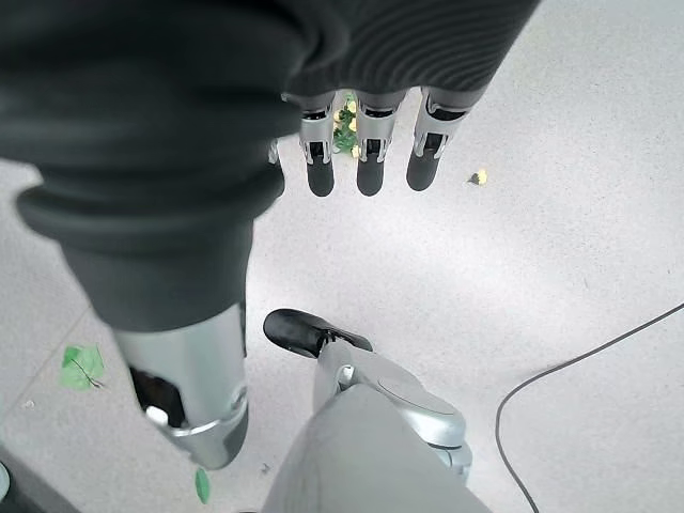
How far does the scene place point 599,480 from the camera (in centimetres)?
54.1

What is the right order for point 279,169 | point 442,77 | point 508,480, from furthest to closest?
point 508,480 > point 442,77 > point 279,169

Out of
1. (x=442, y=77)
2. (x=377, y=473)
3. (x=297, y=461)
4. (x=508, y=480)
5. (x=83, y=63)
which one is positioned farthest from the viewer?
(x=508, y=480)

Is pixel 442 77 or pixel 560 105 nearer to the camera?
pixel 442 77

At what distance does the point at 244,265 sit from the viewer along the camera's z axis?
0.073 meters

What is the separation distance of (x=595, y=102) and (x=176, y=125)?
807 millimetres

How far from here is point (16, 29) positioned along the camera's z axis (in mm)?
40

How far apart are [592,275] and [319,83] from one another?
665mm

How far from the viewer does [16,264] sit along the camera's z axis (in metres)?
0.589

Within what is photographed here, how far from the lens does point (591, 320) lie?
56.7 centimetres

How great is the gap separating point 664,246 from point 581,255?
0.486 feet

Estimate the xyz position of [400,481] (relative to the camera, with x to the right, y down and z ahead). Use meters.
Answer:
(0.029, 0.080, 0.130)

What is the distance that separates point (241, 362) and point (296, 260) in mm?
502

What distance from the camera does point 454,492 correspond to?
0.442 feet

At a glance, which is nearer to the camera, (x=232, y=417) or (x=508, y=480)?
(x=232, y=417)

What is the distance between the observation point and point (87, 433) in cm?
55.4

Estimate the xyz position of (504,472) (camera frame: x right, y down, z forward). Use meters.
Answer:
(0.288, 0.321, 0.543)

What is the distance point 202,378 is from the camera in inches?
3.08

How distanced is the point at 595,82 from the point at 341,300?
61.0 centimetres

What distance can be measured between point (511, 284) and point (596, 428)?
0.875 ft

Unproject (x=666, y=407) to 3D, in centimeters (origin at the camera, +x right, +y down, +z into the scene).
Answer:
(56.5, 22.3, 55.0)

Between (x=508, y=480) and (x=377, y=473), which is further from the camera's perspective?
(x=508, y=480)

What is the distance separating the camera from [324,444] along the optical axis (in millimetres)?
153
